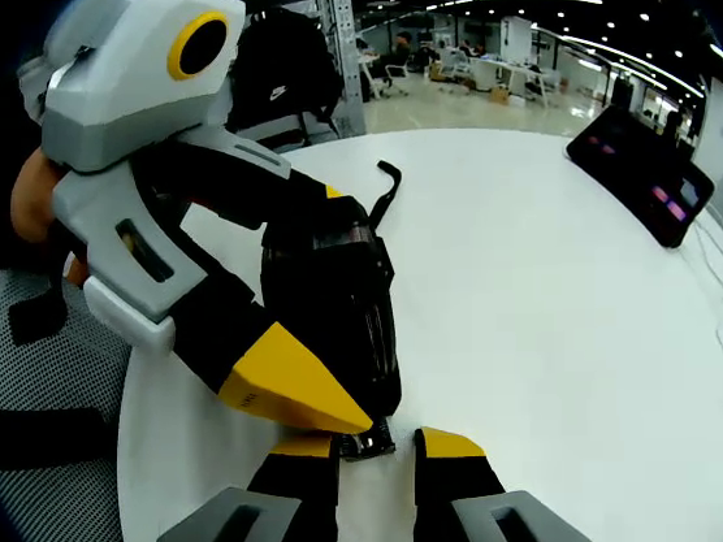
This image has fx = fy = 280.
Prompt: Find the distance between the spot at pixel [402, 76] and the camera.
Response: 326.9 cm

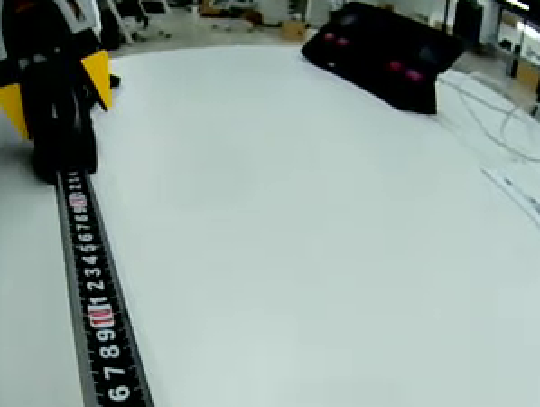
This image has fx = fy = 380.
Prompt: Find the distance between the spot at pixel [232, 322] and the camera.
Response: 16.8 cm

